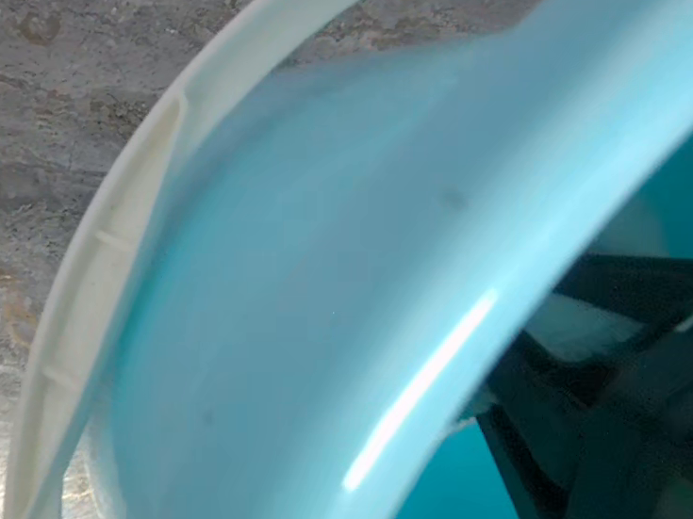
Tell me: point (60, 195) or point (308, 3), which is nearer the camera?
point (308, 3)
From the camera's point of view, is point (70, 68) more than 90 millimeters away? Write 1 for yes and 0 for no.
1
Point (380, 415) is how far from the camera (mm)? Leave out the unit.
56
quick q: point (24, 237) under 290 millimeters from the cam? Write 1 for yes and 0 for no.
1
